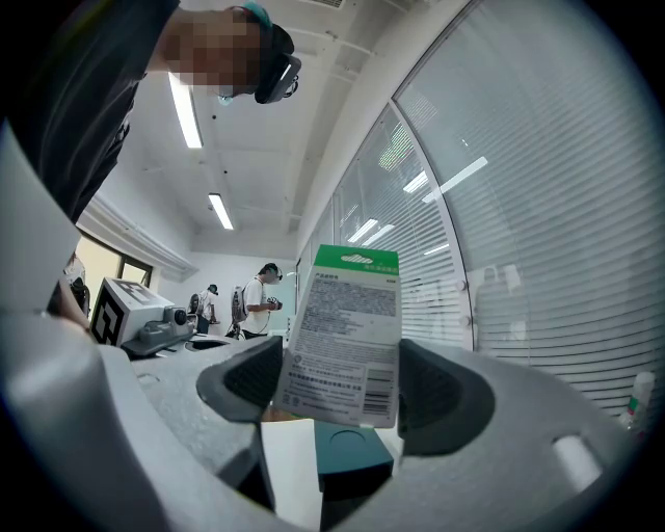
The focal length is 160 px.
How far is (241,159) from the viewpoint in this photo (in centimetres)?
230.1

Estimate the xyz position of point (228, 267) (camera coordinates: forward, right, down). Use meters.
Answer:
(4.305, -3.303, 0.137)

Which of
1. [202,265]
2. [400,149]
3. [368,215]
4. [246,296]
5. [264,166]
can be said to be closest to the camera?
[400,149]

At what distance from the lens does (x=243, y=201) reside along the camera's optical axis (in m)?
3.448

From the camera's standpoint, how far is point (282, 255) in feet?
16.260

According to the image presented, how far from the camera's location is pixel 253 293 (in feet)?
6.035

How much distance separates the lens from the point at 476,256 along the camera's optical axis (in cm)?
38.8

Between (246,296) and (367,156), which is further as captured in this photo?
(246,296)

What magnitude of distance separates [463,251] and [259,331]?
2079 mm

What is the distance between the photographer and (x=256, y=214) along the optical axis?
160.79 inches

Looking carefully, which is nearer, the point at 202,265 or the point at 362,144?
the point at 362,144

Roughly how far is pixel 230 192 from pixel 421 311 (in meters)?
4.163

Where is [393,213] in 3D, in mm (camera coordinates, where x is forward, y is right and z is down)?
(788, 307, -263)

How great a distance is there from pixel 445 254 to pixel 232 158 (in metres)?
3.390

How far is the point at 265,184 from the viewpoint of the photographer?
9.943 feet

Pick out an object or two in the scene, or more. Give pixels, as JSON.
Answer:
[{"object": "package", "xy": [345, 334]}, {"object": "green box", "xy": [348, 458]}]

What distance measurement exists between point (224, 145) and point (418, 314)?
132.11 inches

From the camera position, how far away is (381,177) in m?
0.900
